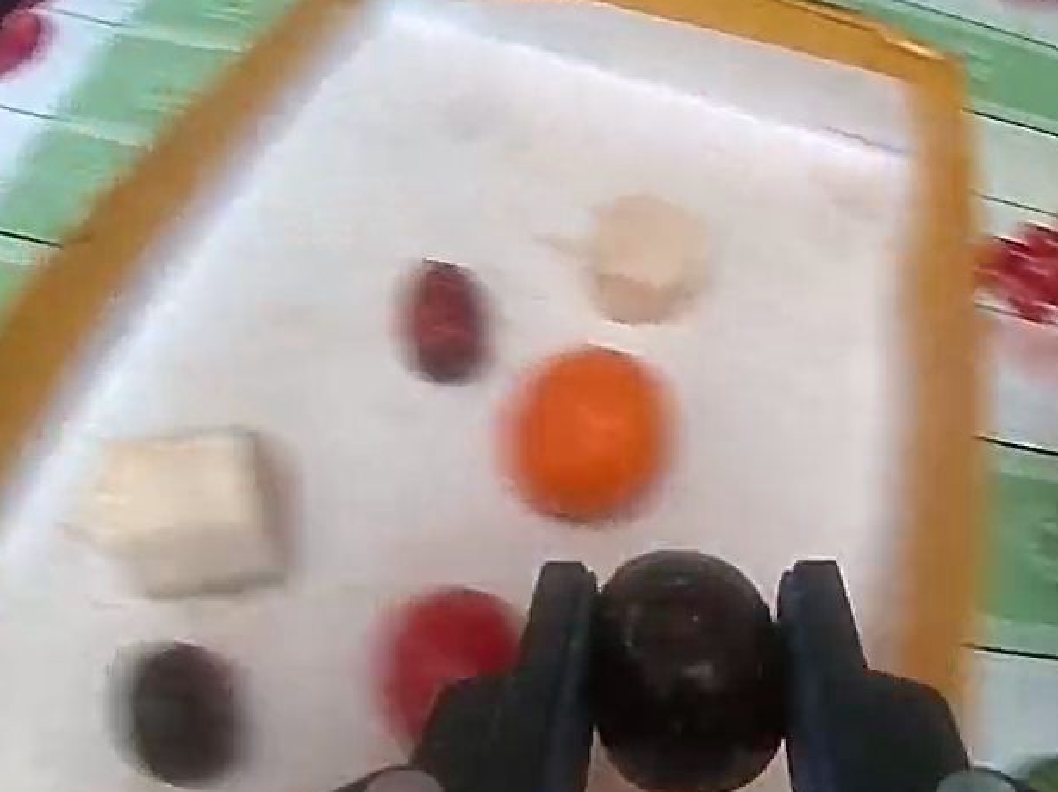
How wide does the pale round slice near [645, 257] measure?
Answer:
About 3.0cm across.
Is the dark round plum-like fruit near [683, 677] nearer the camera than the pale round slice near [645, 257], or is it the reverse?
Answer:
The dark round plum-like fruit, by the look of it.
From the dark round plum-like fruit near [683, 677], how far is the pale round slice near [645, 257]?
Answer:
Around 16.3cm, point to point.
